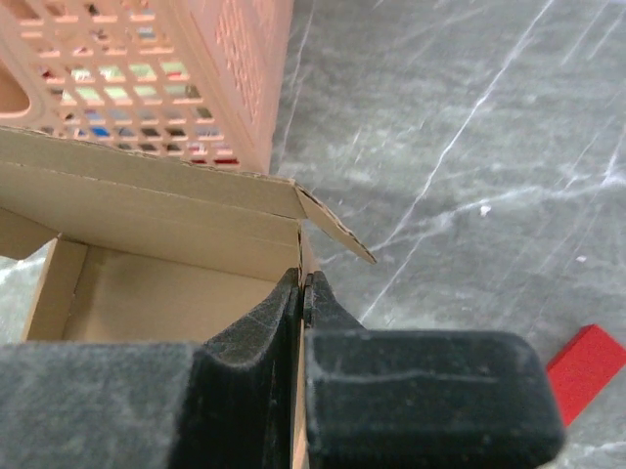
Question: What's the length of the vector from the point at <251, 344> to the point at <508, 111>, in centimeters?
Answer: 34 cm

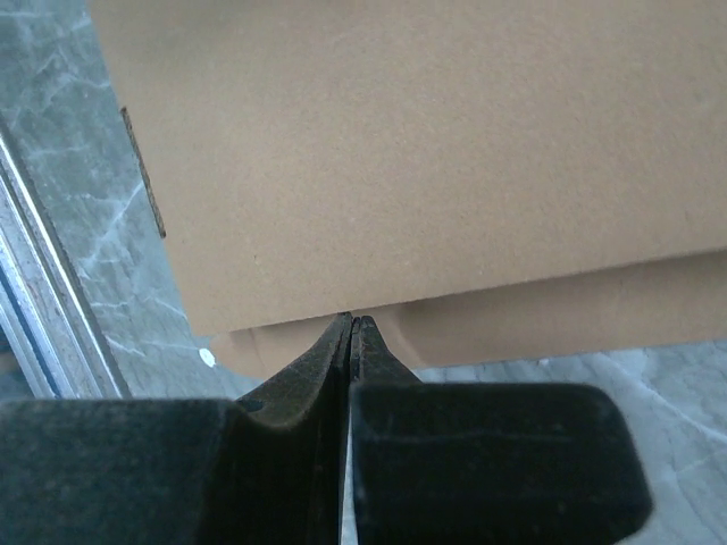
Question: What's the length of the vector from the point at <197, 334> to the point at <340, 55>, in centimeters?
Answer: 11 cm

